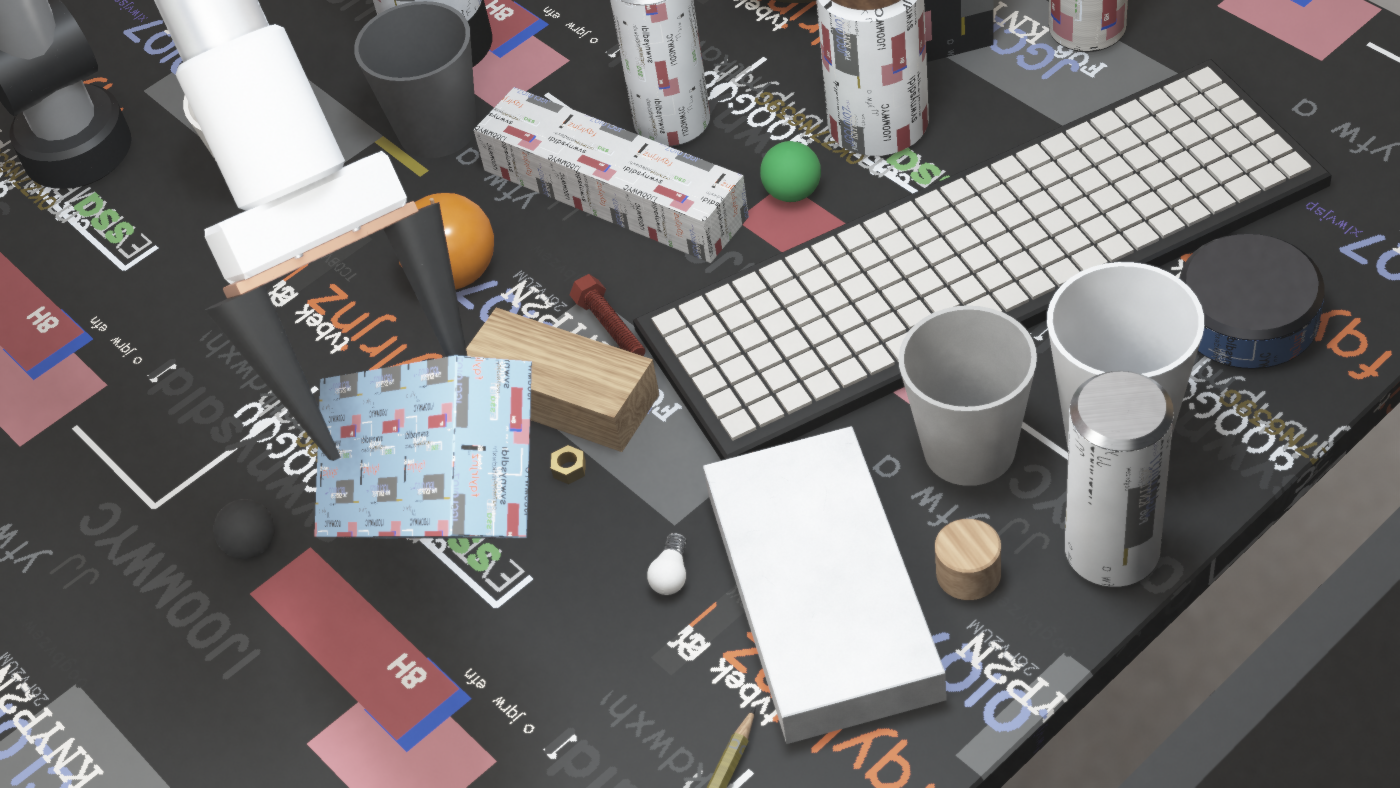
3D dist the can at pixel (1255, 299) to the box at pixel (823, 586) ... 0.3 m.
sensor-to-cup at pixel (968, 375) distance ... 1.3 m.
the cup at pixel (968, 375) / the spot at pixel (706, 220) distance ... 0.2 m.
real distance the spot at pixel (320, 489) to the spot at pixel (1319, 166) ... 0.7 m.
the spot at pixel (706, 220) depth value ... 1.4 m.
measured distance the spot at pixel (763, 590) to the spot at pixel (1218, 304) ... 0.3 m.
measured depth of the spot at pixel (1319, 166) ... 1.4 m.
